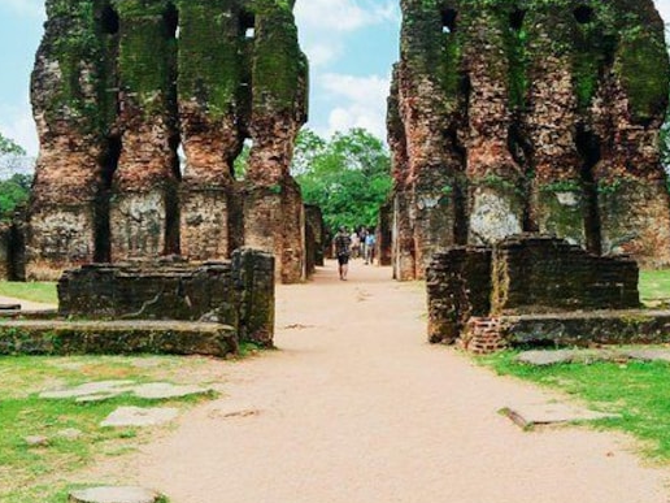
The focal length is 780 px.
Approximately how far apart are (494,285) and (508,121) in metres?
13.1

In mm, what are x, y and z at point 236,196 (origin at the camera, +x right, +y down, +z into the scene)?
(-2790, -1568, 22553)

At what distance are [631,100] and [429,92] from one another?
596 cm

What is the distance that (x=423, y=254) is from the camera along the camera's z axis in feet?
71.8

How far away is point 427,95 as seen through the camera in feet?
74.6

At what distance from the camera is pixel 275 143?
22.4 metres

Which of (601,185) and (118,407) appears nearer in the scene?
(118,407)

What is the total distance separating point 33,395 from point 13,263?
1781 cm

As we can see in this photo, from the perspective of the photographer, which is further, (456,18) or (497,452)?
(456,18)

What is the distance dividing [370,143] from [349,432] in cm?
4919

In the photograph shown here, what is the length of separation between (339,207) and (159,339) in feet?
133

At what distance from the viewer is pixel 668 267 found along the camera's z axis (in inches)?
858

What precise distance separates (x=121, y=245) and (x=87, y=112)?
4208 mm

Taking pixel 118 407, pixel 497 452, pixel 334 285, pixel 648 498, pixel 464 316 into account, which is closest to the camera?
pixel 648 498

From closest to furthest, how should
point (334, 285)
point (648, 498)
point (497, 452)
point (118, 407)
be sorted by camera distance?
point (648, 498) → point (497, 452) → point (118, 407) → point (334, 285)

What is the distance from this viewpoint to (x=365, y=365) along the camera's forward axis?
30.9ft

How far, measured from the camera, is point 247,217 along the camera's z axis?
22.0 m

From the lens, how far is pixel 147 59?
23294 millimetres

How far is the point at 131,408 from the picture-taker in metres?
6.69

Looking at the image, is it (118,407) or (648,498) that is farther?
(118,407)

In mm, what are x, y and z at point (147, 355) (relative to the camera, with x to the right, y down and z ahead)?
(-2208, 1223, 9424)

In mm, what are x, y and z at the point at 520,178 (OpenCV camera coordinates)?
(5353, -2105, 22327)

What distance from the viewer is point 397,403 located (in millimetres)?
7199
